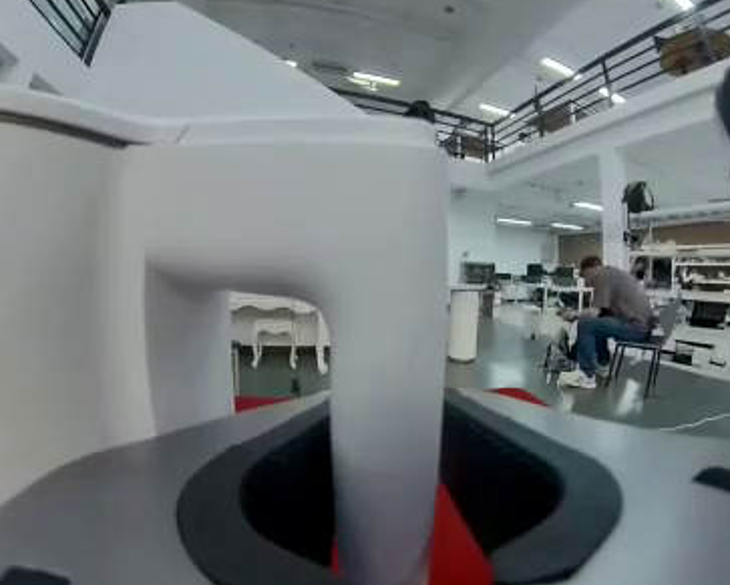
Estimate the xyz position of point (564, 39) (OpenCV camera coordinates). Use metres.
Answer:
(3.766, -4.847, 3.876)

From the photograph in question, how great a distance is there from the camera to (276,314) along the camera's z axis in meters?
2.40

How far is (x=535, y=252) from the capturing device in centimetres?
752.4

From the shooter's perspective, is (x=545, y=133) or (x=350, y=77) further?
(x=350, y=77)

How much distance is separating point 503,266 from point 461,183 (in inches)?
132.52

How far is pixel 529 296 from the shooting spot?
287.10 inches

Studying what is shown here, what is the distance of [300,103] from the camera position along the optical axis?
2.59 metres

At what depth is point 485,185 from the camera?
15.963ft

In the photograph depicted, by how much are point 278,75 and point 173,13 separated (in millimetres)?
1453

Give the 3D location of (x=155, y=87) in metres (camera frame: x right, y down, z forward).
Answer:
(-2.072, -1.876, 2.249)

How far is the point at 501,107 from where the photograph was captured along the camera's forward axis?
6683 millimetres

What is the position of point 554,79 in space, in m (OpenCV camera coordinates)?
(4.275, -4.844, 5.104)

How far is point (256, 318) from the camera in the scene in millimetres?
2377

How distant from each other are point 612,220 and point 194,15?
5.01 m

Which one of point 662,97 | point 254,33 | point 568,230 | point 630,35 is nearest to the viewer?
point 662,97

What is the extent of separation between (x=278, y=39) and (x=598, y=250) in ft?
31.09

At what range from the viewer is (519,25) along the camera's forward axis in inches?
151.53

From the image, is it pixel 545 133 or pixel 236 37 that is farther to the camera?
pixel 545 133

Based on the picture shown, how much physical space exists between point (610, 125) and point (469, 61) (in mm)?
4424

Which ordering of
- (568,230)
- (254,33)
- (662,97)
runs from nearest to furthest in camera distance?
(662,97) < (254,33) < (568,230)

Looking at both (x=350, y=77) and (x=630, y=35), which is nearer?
(x=630, y=35)

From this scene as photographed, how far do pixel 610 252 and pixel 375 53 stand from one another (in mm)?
6393

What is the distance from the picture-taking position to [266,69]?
2.46m
